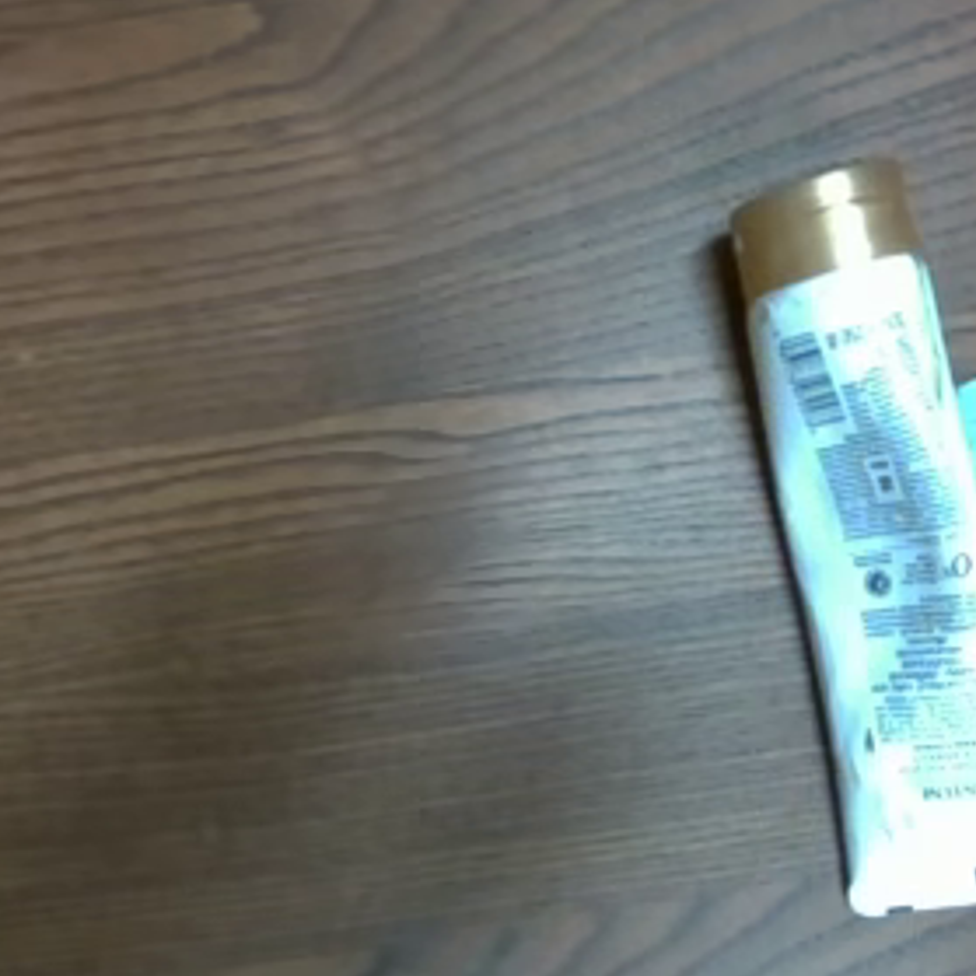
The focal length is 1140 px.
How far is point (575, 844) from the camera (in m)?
0.350
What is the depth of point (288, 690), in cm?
34.4
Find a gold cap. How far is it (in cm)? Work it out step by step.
Position in the image: (816, 229)
Opposite edges: (736, 252), (907, 200)
Apparent size = √((907 − 736)² + (252 − 200)²) = 179 px
Actual size ≈ 4.6 cm
Distance from the camera = focal length × actual size / apparent size = 1140 × 4.6 / 179 = 29.3 cm
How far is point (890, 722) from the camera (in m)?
0.322
